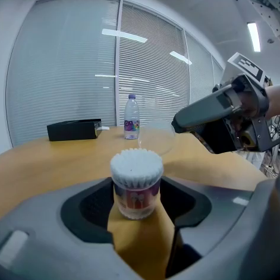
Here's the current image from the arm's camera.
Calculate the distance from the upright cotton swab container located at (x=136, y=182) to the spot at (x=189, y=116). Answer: ~0.105 m
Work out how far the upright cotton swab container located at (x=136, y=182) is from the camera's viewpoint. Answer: ~0.067 m
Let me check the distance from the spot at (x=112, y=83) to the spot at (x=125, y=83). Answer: ~0.120 m
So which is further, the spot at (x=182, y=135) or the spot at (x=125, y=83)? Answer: the spot at (x=125, y=83)
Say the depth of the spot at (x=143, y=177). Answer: ~0.068 m
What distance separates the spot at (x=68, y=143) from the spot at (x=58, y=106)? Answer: ~0.498 m
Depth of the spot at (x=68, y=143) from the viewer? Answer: ~0.327 m
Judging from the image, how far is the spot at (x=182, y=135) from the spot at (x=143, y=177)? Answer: ~0.507 m
